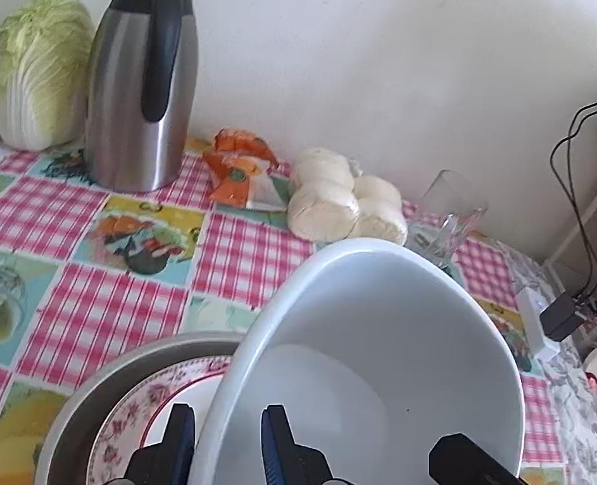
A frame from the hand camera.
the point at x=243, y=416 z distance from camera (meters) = 0.120
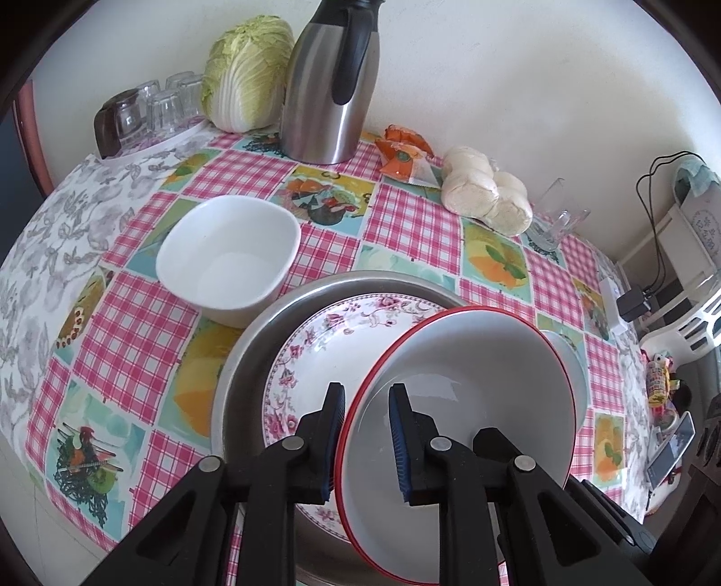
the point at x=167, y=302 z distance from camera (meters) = 0.212
